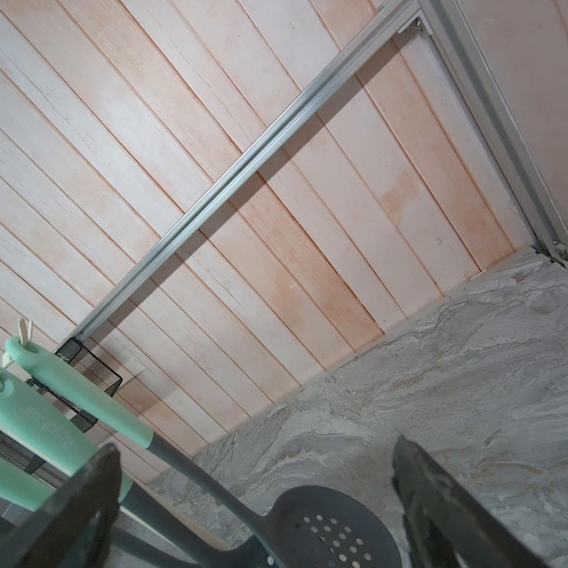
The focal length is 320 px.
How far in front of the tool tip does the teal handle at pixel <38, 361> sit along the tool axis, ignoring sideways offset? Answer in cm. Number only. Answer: 9.1
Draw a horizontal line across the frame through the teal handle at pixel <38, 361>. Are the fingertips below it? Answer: yes
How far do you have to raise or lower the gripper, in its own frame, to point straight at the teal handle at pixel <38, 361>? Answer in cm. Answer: 4.2 down
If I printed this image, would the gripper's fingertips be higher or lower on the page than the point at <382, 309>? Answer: lower
